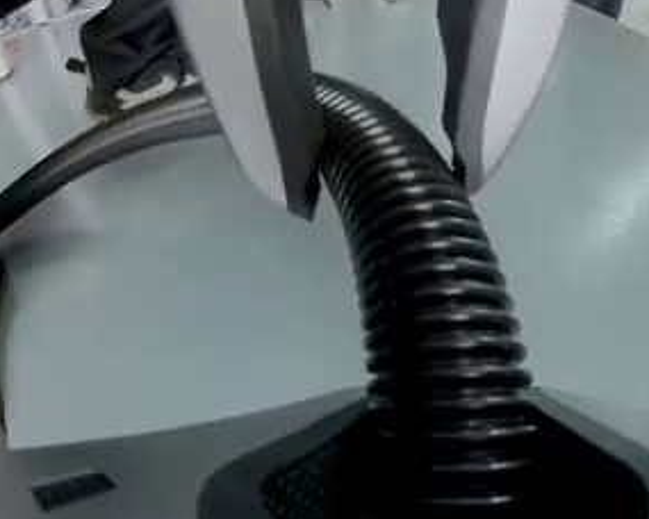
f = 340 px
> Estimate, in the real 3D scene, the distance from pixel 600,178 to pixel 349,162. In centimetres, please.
Approx. 39.5 centimetres.
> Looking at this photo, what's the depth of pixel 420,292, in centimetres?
Approx. 9.4 centimetres.
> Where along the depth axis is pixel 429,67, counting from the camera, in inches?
Approx. 20.6 inches.
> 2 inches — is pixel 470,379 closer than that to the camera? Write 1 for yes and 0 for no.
0
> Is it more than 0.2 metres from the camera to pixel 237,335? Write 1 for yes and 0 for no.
1
